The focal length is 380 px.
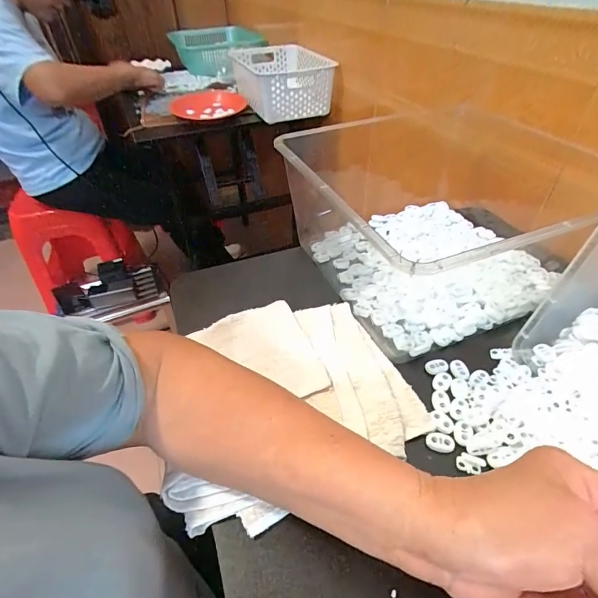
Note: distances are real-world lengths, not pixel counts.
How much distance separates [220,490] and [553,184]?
55.5 cm

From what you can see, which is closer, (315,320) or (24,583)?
(24,583)

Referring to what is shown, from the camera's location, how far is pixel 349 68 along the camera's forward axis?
2.977 ft

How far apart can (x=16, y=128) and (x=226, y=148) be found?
520 mm

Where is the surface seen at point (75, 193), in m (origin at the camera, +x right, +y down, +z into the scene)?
(-0.687, -0.325, 1.151)

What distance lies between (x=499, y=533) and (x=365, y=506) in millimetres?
65

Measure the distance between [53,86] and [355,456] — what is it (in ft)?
3.57

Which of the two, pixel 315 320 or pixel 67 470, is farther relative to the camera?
pixel 315 320

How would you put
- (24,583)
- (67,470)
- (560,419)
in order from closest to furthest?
(24,583)
(67,470)
(560,419)

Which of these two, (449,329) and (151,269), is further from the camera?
(151,269)

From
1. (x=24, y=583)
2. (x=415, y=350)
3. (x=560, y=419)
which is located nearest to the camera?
(x=24, y=583)

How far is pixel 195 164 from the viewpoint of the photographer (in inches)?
42.35

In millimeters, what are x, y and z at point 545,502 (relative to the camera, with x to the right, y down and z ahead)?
(118, 97, 179)

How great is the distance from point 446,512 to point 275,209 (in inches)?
43.57

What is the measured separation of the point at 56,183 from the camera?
1.09m

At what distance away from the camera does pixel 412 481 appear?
203 millimetres

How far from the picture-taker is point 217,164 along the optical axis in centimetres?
107.2

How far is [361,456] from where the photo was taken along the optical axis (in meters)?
0.22

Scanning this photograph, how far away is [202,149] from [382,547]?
1.01 m

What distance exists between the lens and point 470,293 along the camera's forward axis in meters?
0.43

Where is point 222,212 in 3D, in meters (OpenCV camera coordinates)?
(-0.258, -0.293, 1.273)

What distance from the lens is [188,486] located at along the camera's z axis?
0.964 feet

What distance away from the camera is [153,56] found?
1.35 m
